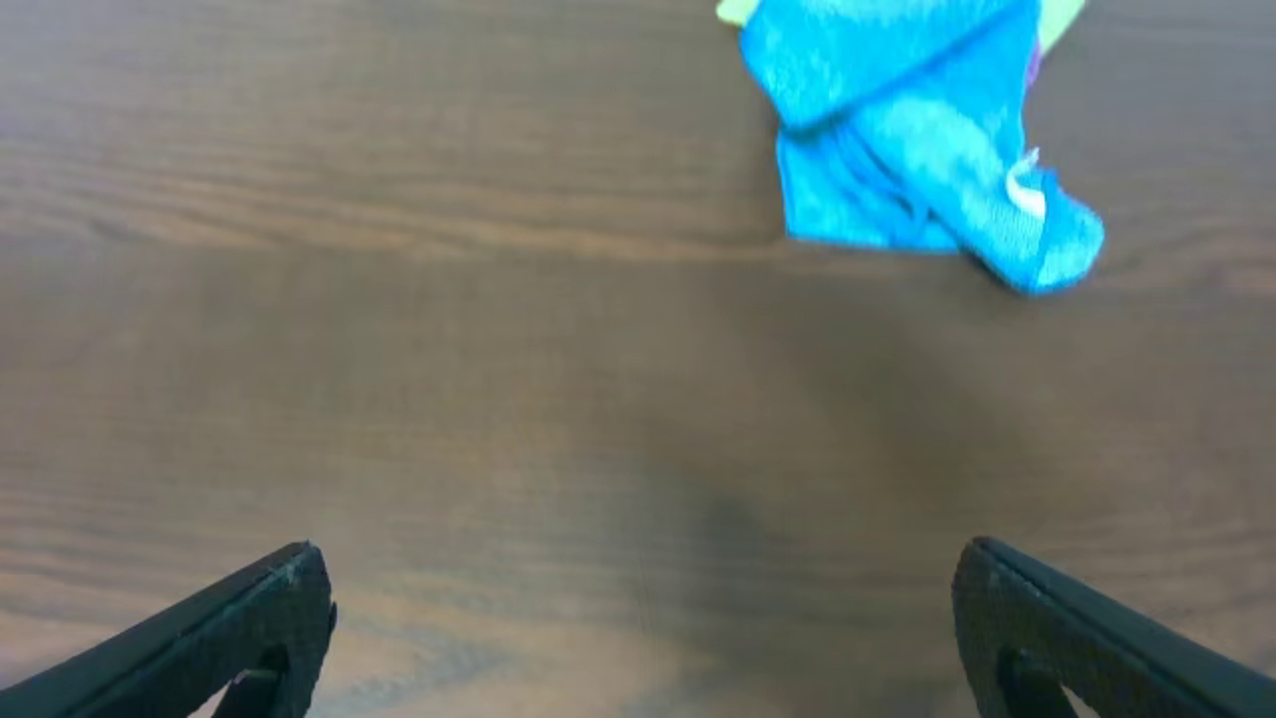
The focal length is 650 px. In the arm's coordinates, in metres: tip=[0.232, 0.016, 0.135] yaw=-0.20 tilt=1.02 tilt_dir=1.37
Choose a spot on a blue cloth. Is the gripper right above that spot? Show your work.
Blue cloth: pixel (888, 76)
Going straight down, the gripper lands at: (627, 703)
Error right in the picture ≈ 0.123 m
Error up in the picture ≈ 0.266 m
Picture right, in the arm's axes = (cos(yaw), sin(yaw)) = (cos(-0.20), sin(-0.20)) = (0.980, -0.199)
Picture up, in the arm's axes = (-sin(yaw), cos(yaw)) = (0.199, 0.980)
Move = error right × picture right + error up × picture up = 0.123 × (0.980, -0.199) + 0.266 × (0.199, 0.980) = (0.173, 0.236) m
Target = tip + move = (0.232, 0.016) + (0.173, 0.236) = (0.405, 0.252) m
Length of the move = √(0.173² + 0.236²) = 0.293 m
Lined up (within 0.02 m)? 0.293 ≥ 0.02, so no
